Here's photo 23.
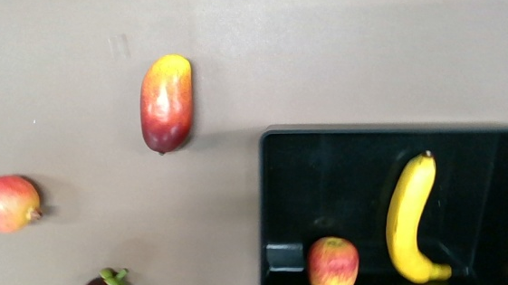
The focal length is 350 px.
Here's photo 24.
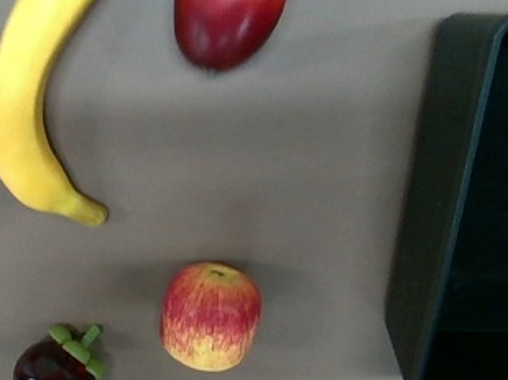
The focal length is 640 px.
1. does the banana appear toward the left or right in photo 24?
Left.
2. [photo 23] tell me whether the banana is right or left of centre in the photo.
Right.
